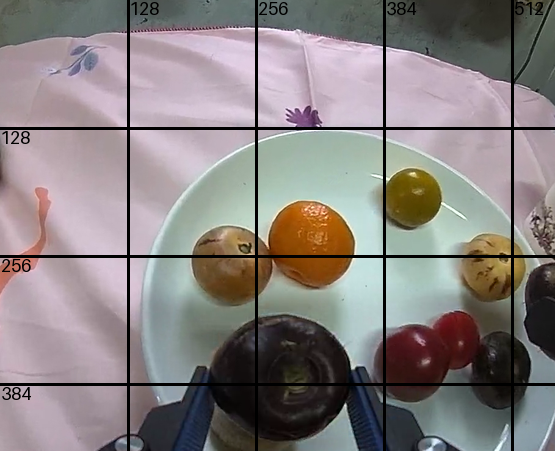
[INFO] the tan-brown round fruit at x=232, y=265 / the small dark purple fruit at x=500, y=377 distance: 15.8 cm
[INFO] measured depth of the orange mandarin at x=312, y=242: 18.5 cm
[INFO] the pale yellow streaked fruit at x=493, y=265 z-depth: 20.7 cm
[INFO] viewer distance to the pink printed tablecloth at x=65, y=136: 24.9 cm
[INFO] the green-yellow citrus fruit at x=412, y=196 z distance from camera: 23.0 cm
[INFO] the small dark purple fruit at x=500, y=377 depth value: 16.7 cm
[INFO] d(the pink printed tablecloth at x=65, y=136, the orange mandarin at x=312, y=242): 20.4 cm
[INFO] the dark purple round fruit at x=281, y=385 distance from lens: 10.2 cm
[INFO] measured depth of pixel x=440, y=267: 23.7 cm
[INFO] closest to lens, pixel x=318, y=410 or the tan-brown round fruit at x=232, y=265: pixel x=318, y=410
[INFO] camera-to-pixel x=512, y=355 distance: 17.5 cm
